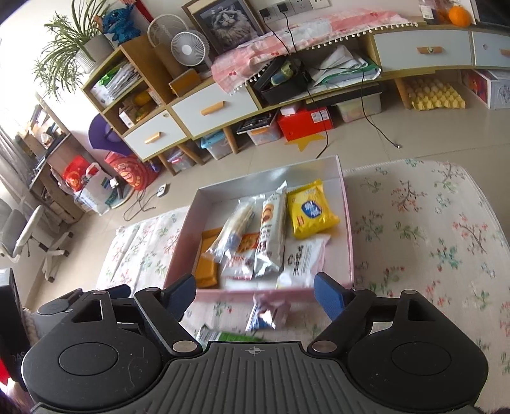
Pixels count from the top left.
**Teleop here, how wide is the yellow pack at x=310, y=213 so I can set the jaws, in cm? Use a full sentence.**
The breadth of the yellow pack at x=310, y=213 is about 5.3 cm.

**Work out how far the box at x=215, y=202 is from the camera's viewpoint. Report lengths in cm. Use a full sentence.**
From the lens, the box at x=215, y=202 is about 44.1 cm away.

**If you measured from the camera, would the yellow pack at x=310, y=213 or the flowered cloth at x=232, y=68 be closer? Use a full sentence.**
Of the yellow pack at x=310, y=213 and the flowered cloth at x=232, y=68, nearest the camera position is the yellow pack.

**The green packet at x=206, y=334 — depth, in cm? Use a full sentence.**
The depth of the green packet at x=206, y=334 is 24.7 cm.

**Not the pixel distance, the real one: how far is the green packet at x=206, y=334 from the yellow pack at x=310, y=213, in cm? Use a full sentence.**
The distance separating the green packet at x=206, y=334 and the yellow pack at x=310, y=213 is roughly 19.9 cm.

